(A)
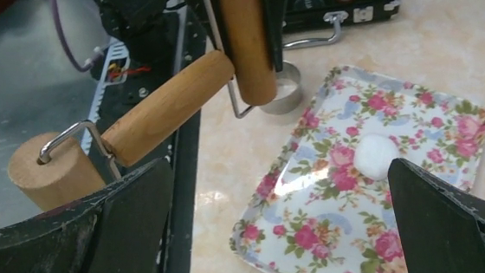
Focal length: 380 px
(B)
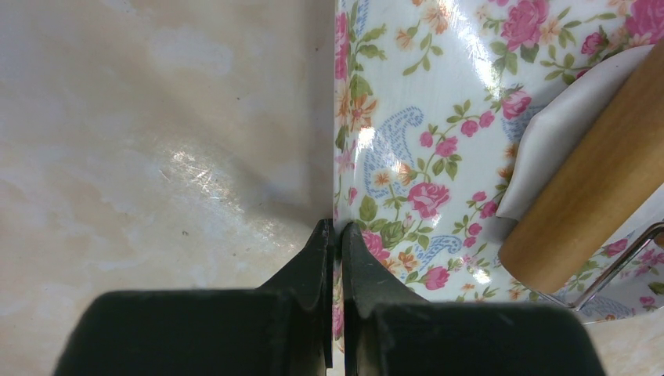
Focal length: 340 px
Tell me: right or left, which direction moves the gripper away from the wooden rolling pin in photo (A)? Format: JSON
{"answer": "right"}
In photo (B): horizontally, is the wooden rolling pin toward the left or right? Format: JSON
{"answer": "right"}
